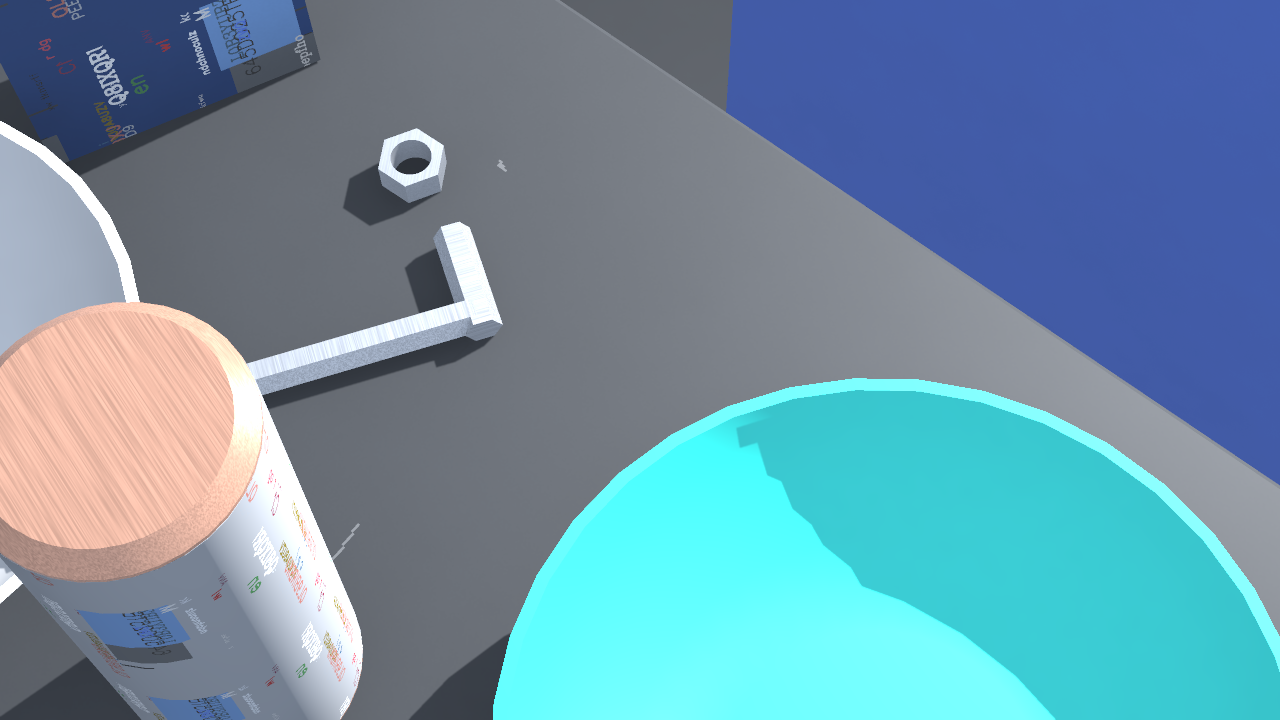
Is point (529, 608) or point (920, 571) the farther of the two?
point (920, 571)

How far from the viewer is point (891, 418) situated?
43.2 centimetres

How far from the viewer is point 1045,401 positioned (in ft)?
1.530

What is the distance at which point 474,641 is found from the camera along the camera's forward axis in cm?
43.8

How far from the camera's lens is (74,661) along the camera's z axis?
1.432ft

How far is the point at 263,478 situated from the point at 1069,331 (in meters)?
0.765

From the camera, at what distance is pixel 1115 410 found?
18.31 inches

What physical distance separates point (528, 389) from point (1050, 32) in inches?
18.35

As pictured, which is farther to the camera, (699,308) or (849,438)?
(699,308)

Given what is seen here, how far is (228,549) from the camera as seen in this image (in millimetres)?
321

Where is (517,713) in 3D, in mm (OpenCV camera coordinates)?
(-26, 76, 397)

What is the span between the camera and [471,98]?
0.509 meters

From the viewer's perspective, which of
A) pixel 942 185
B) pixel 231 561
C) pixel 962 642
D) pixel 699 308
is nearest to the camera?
pixel 231 561

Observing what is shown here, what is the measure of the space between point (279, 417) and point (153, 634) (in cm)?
13.6

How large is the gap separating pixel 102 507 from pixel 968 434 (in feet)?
0.678

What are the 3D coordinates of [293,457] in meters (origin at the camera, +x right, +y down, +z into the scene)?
(-0.086, 0.024, 0.460)

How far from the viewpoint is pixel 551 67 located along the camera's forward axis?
514 mm
